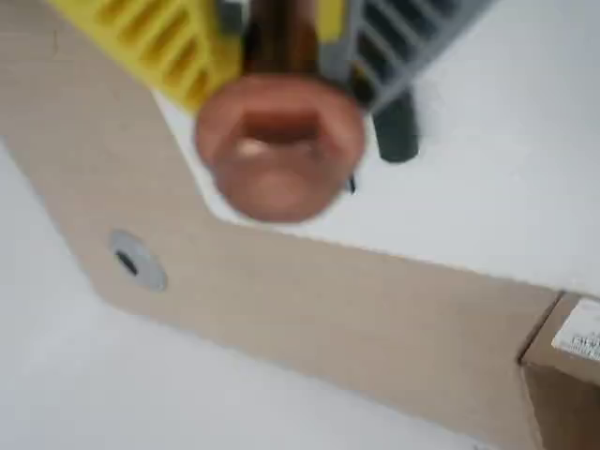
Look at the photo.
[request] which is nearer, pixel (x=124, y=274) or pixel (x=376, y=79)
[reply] Pixel (x=376, y=79).
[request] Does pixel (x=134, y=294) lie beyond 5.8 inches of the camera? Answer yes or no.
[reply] Yes.
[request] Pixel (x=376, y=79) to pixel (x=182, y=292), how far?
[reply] Approximately 9.4 inches.
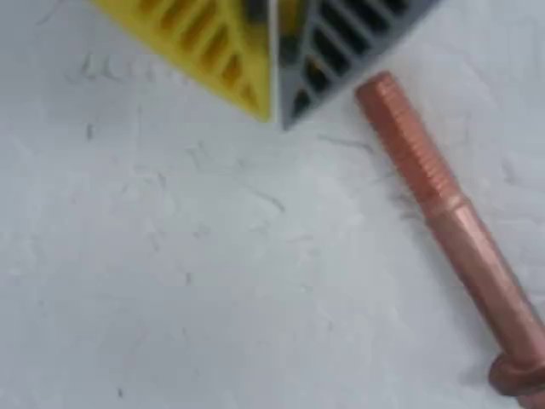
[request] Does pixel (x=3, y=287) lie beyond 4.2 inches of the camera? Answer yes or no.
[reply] Yes.
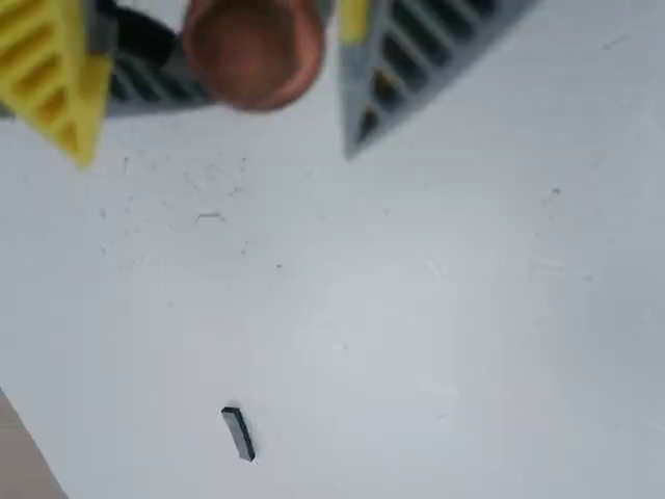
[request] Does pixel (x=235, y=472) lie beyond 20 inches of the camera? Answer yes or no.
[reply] No.
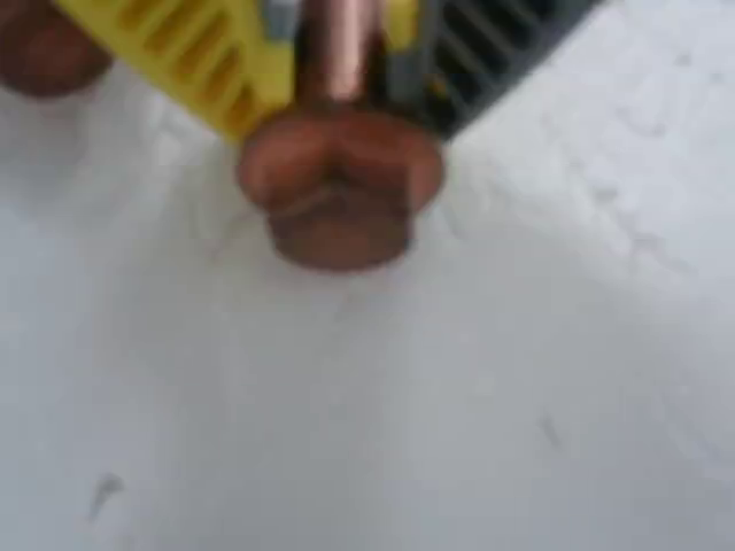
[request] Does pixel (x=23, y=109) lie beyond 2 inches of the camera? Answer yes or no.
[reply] Yes.
